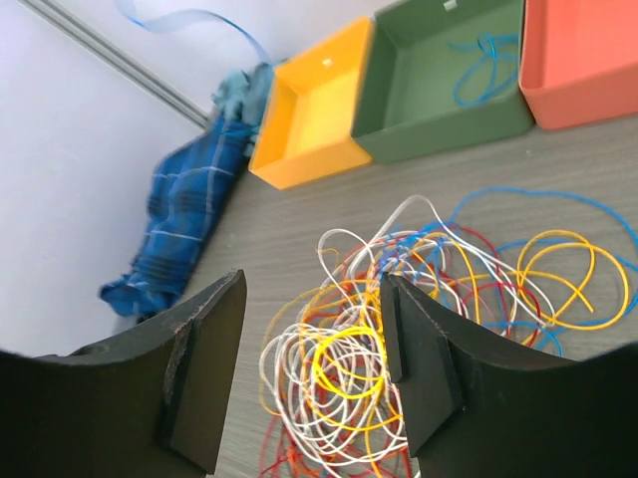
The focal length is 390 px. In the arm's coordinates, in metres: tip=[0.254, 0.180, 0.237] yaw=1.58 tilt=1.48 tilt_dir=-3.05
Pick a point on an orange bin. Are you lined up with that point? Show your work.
Orange bin: pixel (588, 90)
Spot straight below the gripper: (509, 387)
Offset right in the image ≈ 0.125 m
Offset up in the image ≈ 0.193 m
Image right, in the arm's axes = (cos(yaw), sin(yaw)) = (cos(1.58), sin(1.58)) = (-0.009, 1.000)
Image up, in the arm's axes = (-sin(yaw), cos(yaw)) = (-1.000, -0.009)
Move = offset right × image right + offset up × image up = 0.125 × (-0.009, 1.000) + 0.193 × (-1.000, -0.009) = (-0.194, 0.123) m
Target = tip + move = (0.254, 0.180) + (-0.194, 0.123) = (0.060, 0.303) m
Length of the move = √((-0.194)² + 0.123²) = 0.230 m
Lined up (within 0.02 m)? 0.230 ≥ 0.02, so no
